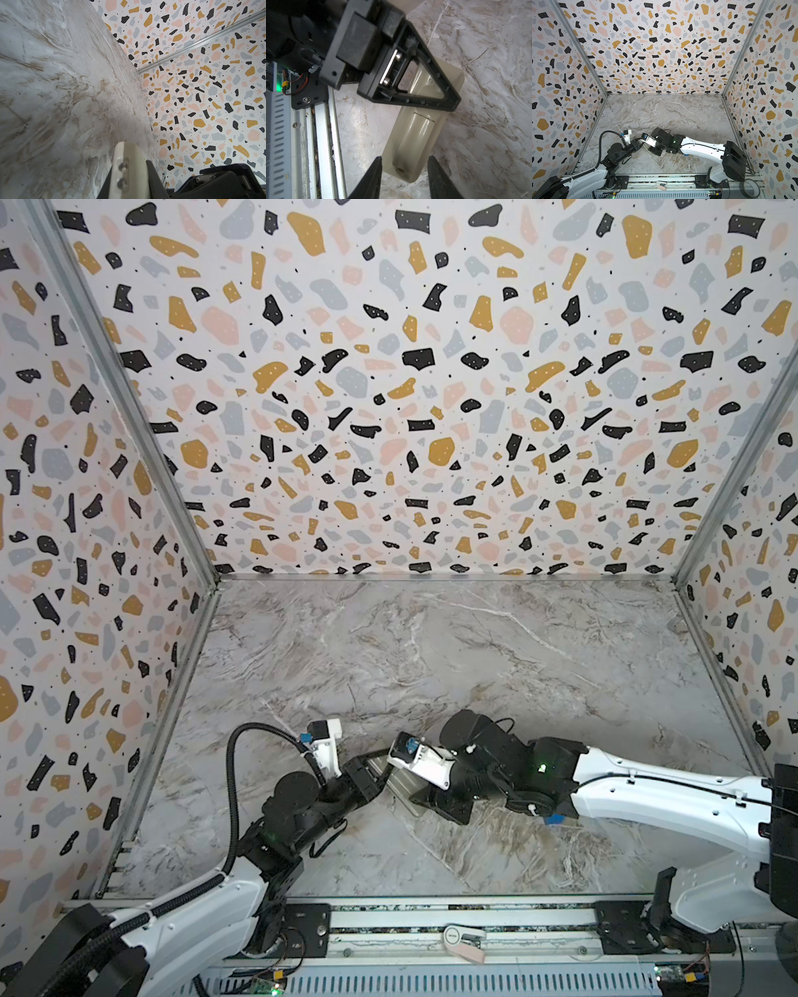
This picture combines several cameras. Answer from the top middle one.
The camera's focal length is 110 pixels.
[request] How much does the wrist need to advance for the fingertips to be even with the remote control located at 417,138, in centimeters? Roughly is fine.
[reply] 2 centimeters
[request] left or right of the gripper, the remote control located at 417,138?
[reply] right
